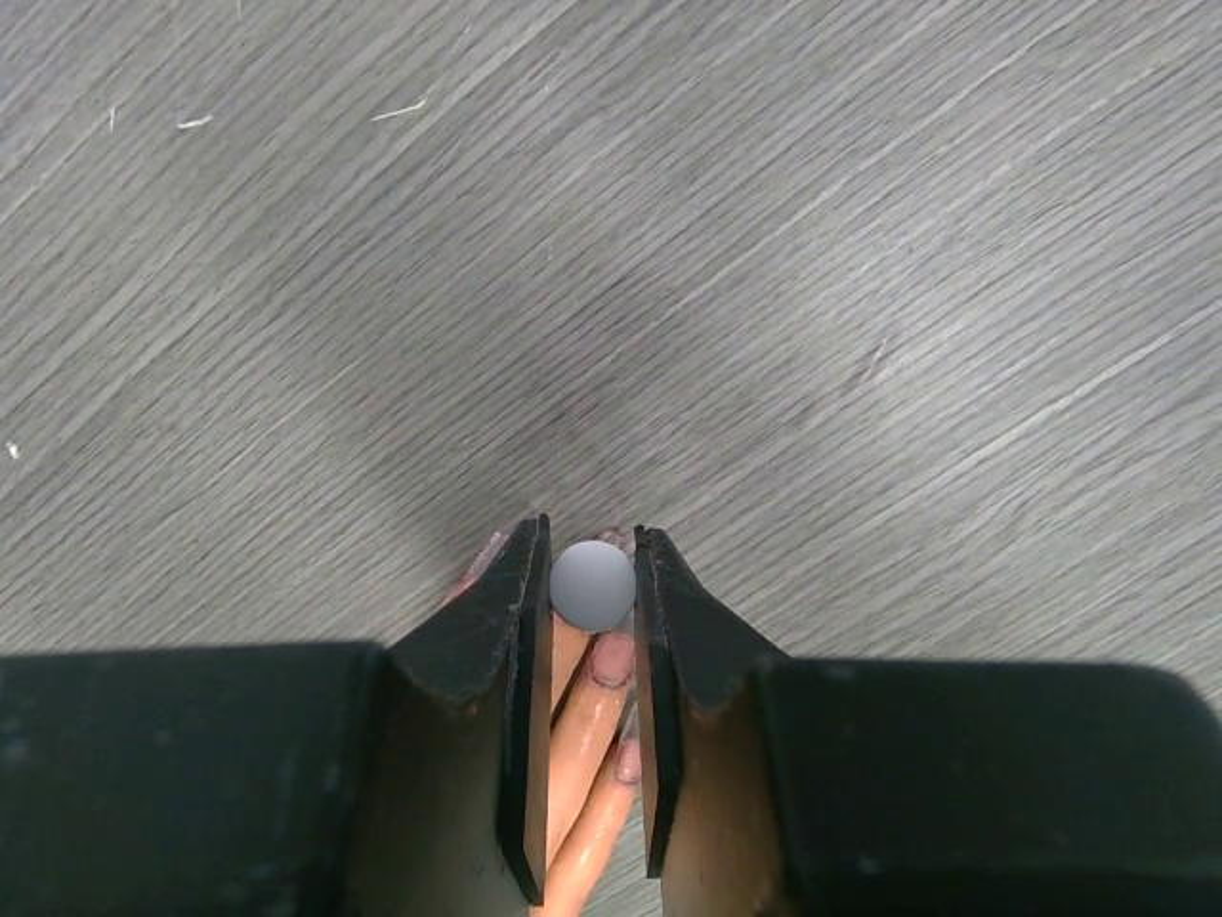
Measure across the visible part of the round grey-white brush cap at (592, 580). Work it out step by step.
Physical size: about 1.5 cm
Opposite edges: (592, 541), (592, 631)
Size in the image = 631 - 541 = 90 px
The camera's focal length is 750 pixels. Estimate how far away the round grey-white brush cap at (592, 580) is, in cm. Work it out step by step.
Depth = focal length * physical size / size in the image = 750 * 1.5 / 90 = 12.5 cm
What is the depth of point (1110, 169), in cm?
15.5
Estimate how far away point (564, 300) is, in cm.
16.9
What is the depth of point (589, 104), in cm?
16.0
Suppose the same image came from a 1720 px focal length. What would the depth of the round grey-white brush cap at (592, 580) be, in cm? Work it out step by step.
Depth = focal length * physical size / size in the image = 1720 * 1.5 / 90 = 28.7 cm
